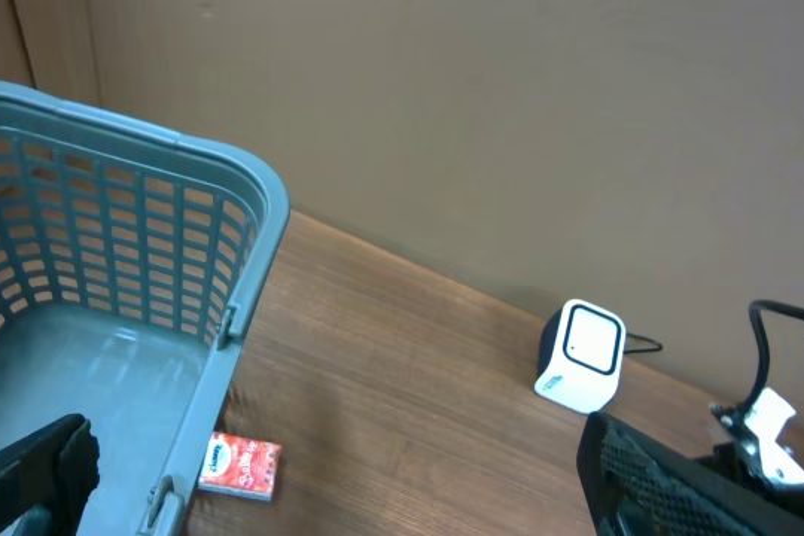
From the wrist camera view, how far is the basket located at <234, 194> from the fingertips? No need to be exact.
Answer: 0.33 meters
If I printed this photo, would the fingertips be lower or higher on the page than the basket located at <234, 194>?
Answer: lower
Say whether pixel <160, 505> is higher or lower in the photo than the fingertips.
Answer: lower
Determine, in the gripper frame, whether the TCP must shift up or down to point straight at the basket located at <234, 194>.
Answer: down
